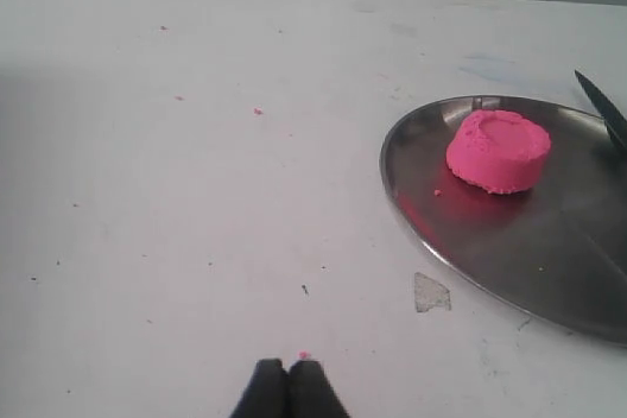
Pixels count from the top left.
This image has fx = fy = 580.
to get centred horizontally in the frame, the pink dough needs to go left.
Toward the plate at 569,249, the pink dough must move in the image in this vertical direction: down.
As viewed by the camera, the gripper fingers sit, relative to the plate at 569,249, on the left.
